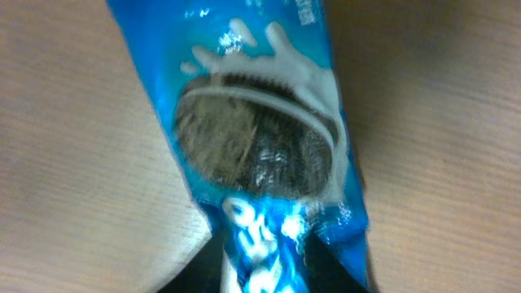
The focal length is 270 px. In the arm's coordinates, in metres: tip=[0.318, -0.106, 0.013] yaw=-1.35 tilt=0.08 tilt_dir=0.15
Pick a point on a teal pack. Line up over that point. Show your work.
Teal pack: at (232, 55)
Where the gripper would land: (259, 240)
Error right in the image ≈ -0.007 m
Error up in the image ≈ 0.063 m
Image right, in the arm's axes = (cos(yaw), sin(yaw)) = (cos(-1.35), sin(-1.35)) = (0.219, -0.976)
Image up, in the arm's axes = (-sin(yaw), cos(yaw)) = (0.976, 0.219)
Move = error right × image right + error up × image up = -0.007 × (0.219, -0.976) + 0.063 × (0.976, 0.219) = (0.060, 0.021) m
New position = tip + move = (0.318, -0.106) + (0.060, 0.021) = (0.378, -0.085) m
Distance to move = √(0.060² + 0.021²) = 0.064 m
Lined up to begin with (within 0.02 m)? 0.064 ≥ 0.02, so no
